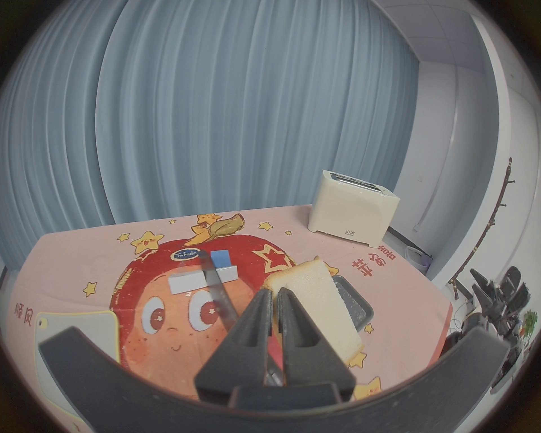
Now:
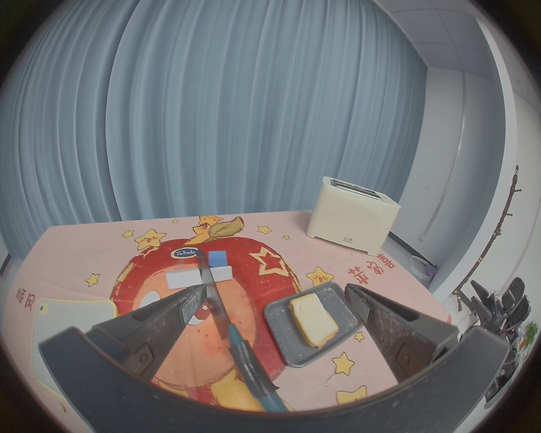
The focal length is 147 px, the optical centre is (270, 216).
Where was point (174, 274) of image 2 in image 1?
[177, 278]
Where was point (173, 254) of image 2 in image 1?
[173, 256]
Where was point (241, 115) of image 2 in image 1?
[234, 110]
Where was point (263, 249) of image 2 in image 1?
[266, 246]
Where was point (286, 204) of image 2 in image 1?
[283, 199]
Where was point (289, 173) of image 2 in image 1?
[284, 168]
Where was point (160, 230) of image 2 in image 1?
[157, 232]
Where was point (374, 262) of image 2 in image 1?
[375, 254]
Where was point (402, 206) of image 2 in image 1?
[401, 198]
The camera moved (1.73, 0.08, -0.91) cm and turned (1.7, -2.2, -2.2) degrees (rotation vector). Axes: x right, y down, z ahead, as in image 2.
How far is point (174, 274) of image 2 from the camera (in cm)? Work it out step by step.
Match in image 1: (177, 278)
Lens distortion: too large to triangulate
Estimated depth ~ 21.5 cm
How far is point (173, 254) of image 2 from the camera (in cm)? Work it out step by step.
Match in image 1: (173, 256)
Lens distortion: too large to triangulate
Estimated depth ~ 28.7 cm
